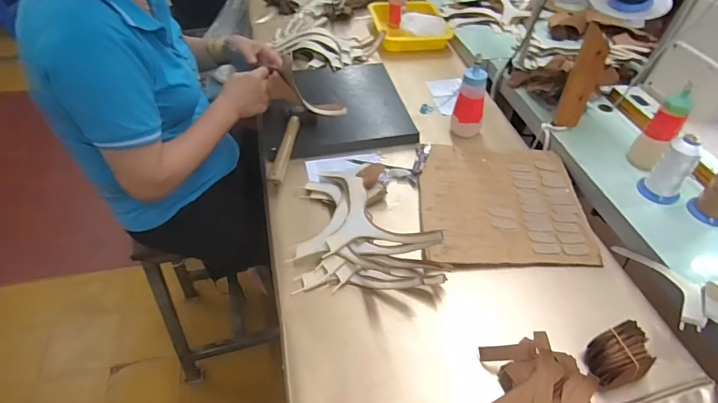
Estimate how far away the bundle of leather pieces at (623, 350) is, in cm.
52.9
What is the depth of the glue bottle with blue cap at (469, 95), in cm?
82.4
